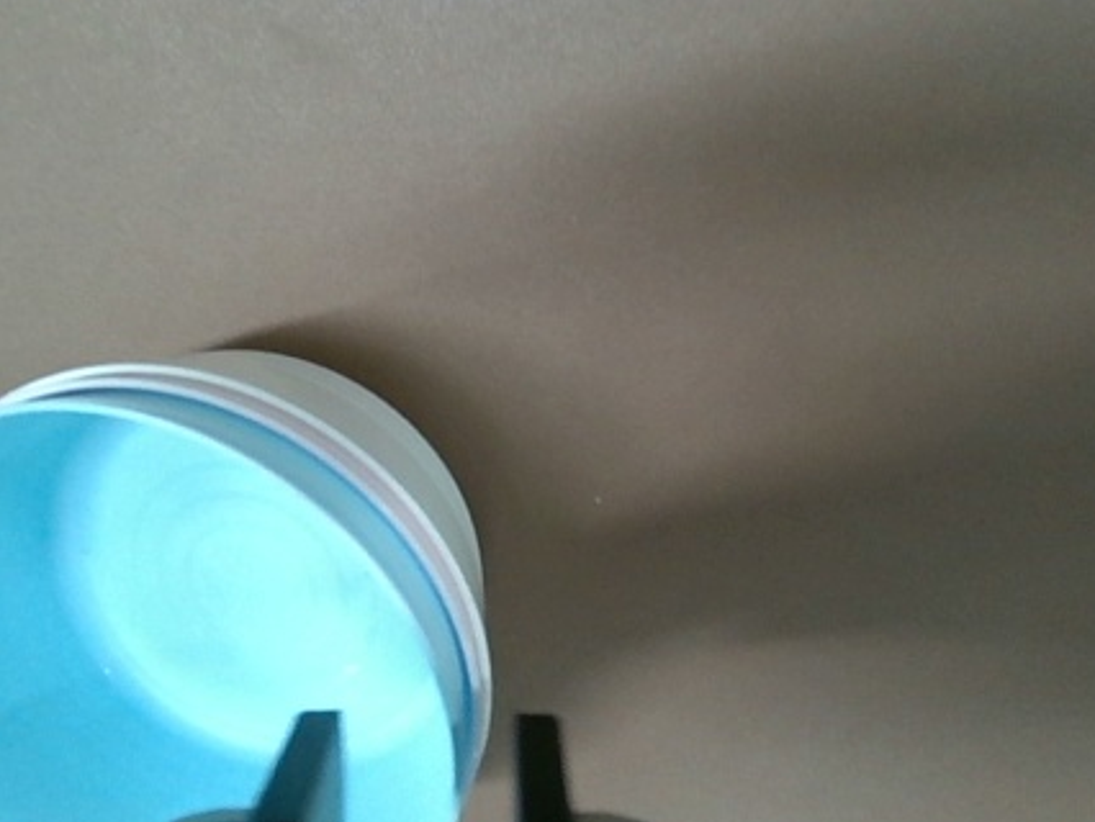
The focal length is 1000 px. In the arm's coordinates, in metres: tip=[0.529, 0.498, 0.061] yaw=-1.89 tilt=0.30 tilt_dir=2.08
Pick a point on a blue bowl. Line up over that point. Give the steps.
Blue bowl: pixel (155, 643)
Where the gripper would land: (448, 732)
Error right in the picture ≈ -0.078 m
Error up in the picture ≈ -0.014 m, after correcting for the viewing angle (in raw pixels, the point is above the landing spot)
Picture right, in the arm's axes = (cos(yaw), sin(yaw)) = (cos(-1.89), sin(-1.89)) = (-0.314, -0.949)
Picture up, in the arm's axes = (-sin(yaw), cos(yaw)) = (0.949, -0.314)
Move = error right × picture right + error up × picture up = -0.078 × (-0.314, -0.949) + (-0.014) × (0.949, -0.314) = (0.011, 0.078) m
Goal = tip + move = (0.529, 0.498) + (0.011, 0.078) = (0.540, 0.576) m
Length of the move = √(0.011² + 0.078²) = 0.079 m
Lined up before moving (within 0.02 m)? 0.079 ≥ 0.02, so no
